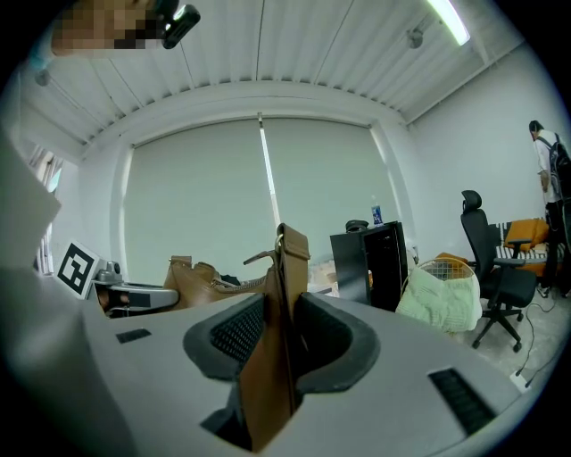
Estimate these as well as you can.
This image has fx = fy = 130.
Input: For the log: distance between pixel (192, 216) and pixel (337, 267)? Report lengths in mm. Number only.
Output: 1401
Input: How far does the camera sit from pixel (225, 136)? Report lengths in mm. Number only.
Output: 1288
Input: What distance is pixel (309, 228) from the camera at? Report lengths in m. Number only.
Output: 1.32
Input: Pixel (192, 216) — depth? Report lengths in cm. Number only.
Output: 114
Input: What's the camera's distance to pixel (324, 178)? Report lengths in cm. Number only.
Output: 143
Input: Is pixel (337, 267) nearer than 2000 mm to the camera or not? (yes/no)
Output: yes
